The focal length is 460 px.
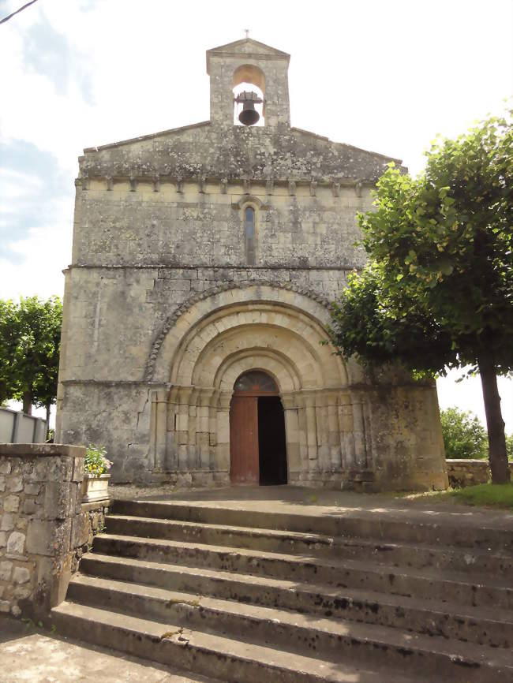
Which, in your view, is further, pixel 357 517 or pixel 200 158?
pixel 200 158

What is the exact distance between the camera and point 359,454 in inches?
368

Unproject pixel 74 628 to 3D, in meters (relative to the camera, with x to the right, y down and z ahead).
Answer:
(-1.69, 2.67, 4.29)

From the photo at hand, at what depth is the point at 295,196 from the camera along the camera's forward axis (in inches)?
427

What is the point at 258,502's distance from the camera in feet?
21.8

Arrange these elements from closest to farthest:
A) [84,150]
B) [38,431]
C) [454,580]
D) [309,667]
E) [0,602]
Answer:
[309,667] < [454,580] < [0,602] < [38,431] < [84,150]

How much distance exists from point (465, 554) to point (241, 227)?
26.9 ft

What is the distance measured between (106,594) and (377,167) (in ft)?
34.4

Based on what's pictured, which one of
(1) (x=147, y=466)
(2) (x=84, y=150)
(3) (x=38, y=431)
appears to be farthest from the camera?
(2) (x=84, y=150)

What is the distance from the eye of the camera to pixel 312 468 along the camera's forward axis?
9625mm

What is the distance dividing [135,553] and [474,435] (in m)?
18.7

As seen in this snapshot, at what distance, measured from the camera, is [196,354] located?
32.0 feet

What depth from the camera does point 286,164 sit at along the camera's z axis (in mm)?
11078

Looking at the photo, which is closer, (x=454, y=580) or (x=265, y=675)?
(x=265, y=675)

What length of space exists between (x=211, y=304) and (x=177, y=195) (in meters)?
2.77

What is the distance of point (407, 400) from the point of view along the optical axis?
31.5ft

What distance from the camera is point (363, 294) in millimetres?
9219

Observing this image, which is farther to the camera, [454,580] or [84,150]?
[84,150]

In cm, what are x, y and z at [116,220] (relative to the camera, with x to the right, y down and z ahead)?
(-315, -272, 1035)

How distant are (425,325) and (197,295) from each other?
15.3 ft

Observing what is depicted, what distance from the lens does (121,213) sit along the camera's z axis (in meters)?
10.4

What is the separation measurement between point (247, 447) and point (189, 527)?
194 inches

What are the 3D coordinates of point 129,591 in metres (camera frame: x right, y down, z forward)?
(-1.26, 2.47, 4.54)
